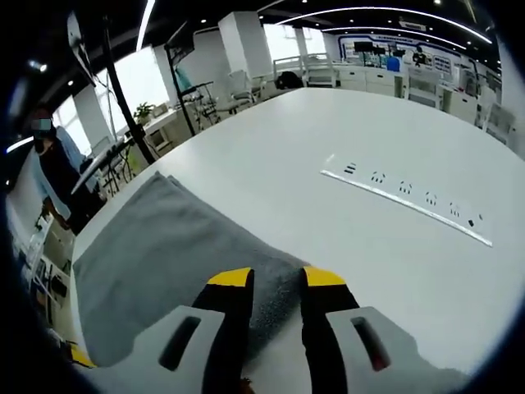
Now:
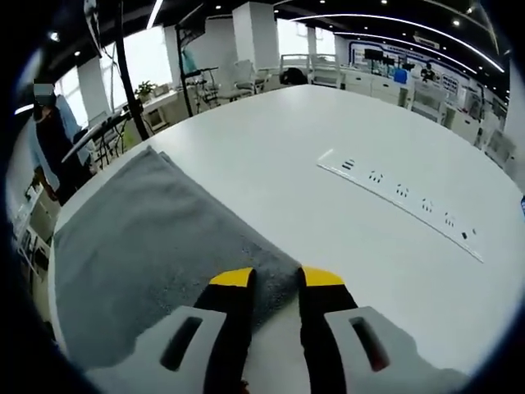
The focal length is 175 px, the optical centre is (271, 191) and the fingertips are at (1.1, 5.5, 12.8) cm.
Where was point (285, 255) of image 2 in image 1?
[296, 260]
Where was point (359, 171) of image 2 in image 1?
[361, 173]
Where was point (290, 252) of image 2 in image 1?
[303, 258]
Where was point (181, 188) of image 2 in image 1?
[195, 211]
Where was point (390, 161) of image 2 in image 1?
[390, 157]
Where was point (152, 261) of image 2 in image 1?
[173, 283]
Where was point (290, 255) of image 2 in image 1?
[303, 260]
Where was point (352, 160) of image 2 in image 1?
[353, 163]
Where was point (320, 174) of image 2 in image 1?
[323, 181]
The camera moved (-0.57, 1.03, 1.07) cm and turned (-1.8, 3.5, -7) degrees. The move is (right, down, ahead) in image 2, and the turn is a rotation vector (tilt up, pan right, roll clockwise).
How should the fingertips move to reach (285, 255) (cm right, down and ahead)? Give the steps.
In image 1: (296, 260)
Lens distortion: small
Without the rotation = (296, 260) rotated by (1.8, -3.5, 7) degrees = (277, 255)
Disparity in x = 277 - 285 = -8 px, too small to triangulate
Depth ≈ 13.6 cm
Right of the camera ≈ 1.1 cm
Down from the camera ≈ 5.2 cm
Offset = (right, down, depth) - fingertips = (1.1, 5.2, 13.6) - (1.1, 5.5, 12.8) = (0.0, -0.3, 0.8) cm
Between the fingers? maybe
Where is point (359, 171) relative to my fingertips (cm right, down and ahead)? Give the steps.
In image 1: (361, 173)
Lens distortion: small
Without the rotation = (361, 173) rotated by (1.8, -3.5, 7) degrees = (350, 178)
Disparity in x = 350 - 359 = -9 px, too small to triangulate
Depth ≈ 21.8 cm
Right of the camera ≈ 12.1 cm
Down from the camera ≈ -2.9 cm
Offset = (right, down, depth) - fingertips = (12.1, -2.9, 21.8) - (1.1, 5.5, 12.8) = (11.0, -8.4, 9.0) cm
Between the fingers? no
